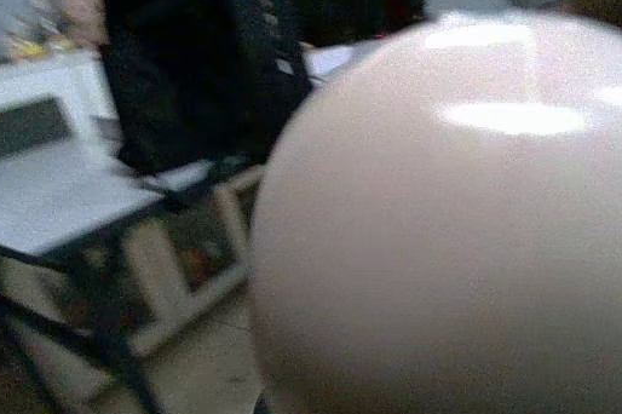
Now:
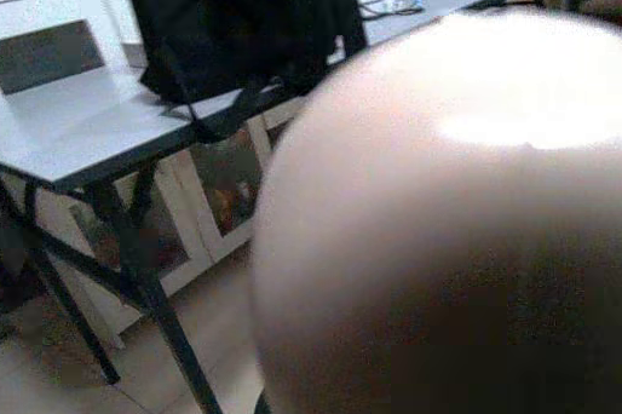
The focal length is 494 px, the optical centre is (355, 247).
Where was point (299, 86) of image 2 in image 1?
[261, 154]
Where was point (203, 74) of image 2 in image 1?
[173, 147]
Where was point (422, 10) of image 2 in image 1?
hidden
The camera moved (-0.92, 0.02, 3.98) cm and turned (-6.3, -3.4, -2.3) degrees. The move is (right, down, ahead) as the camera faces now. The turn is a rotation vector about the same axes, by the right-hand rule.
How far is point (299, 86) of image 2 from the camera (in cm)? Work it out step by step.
Same point in image 1: (261, 154)
Lens distortion: small
Without the rotation = (261, 154) rotated by (6.3, 3.4, 2.3) degrees = (294, 94)
Disparity in y = 94 - 86 = 8 px, too small to triangulate
Estimated depth ≈ 60.1 cm
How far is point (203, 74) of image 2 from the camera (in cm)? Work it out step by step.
Same point in image 1: (173, 147)
Lens distortion: small
Without the rotation = (173, 147) rotated by (6.3, 3.4, 2.3) degrees = (206, 85)
Disparity in y = 85 - 74 = 11 px
Pixels from centre = 85 - 247 = -162 px
Depth = (focal length × move down - pixels from centre × move ahead) / disparity = (494 × 0.02 - (-162) × 3.98) / 11 = (9.88 - (-644.76)) / 11 = 654.64 / 11 = 59.5 cm
